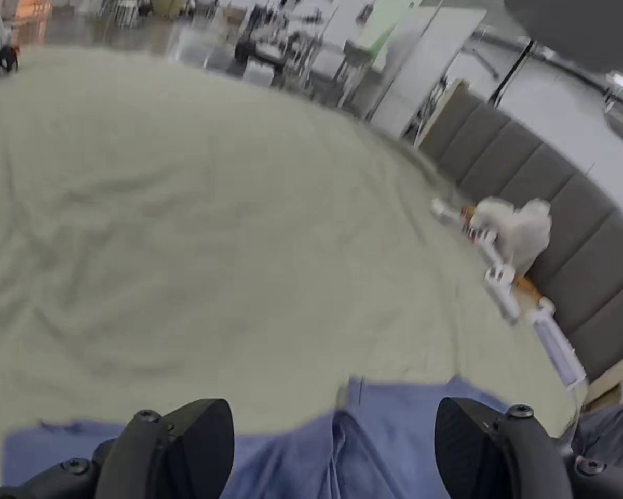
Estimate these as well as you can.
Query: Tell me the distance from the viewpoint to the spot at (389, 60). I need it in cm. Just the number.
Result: 323.5
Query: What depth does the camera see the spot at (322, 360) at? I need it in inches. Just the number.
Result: 9.8
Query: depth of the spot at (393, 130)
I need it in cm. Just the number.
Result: 283.9
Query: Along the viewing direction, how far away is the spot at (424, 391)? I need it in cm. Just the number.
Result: 26.3
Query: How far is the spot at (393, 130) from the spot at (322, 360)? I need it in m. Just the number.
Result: 3.037
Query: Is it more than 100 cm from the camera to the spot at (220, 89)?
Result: Nope.
